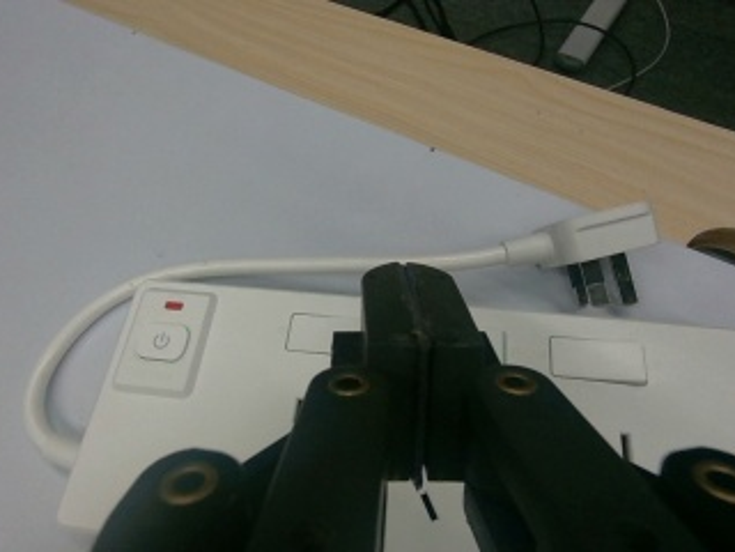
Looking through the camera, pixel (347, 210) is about 22.7 cm away.
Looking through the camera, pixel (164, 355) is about 17.1 cm away.
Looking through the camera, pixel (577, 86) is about 28.4 cm away.
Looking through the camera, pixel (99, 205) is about 23.7 cm away.
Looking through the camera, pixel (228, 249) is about 22.1 cm away.
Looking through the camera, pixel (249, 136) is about 25.2 cm away.
